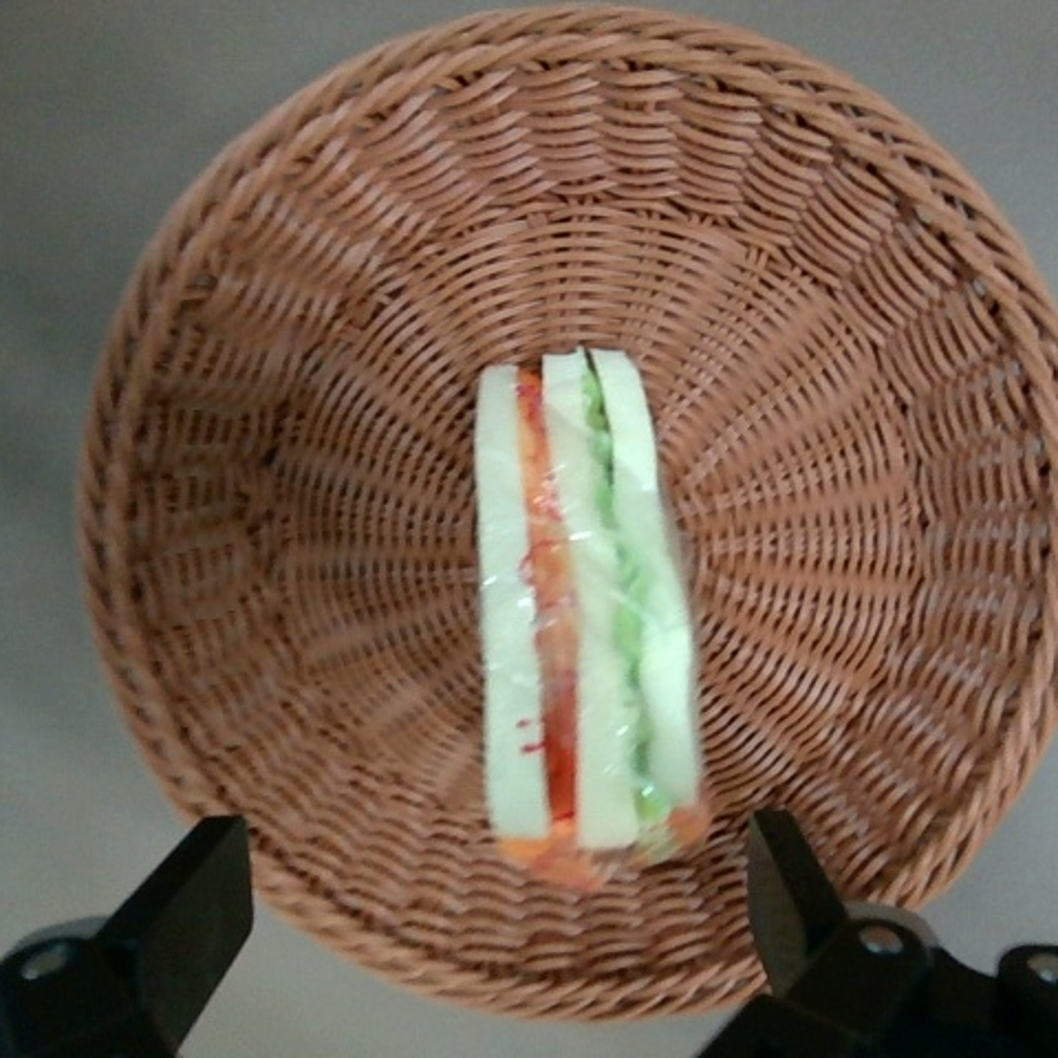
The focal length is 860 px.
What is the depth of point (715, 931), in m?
0.273
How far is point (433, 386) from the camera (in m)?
0.279
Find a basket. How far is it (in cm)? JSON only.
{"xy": [296, 441], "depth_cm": 28.5}
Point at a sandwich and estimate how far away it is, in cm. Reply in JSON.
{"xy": [578, 629], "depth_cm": 19.8}
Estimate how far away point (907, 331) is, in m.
0.259
